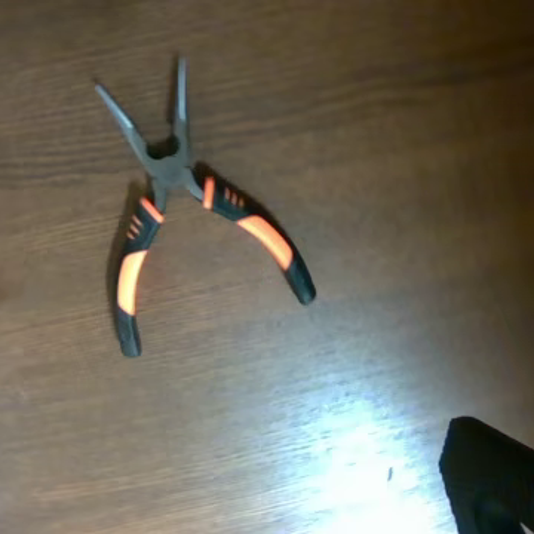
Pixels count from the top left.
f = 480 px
[request] What's the straight-line gap from fingertip to the pliers in centimetres? Round it. Return JSON.
[reply] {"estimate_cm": 19}
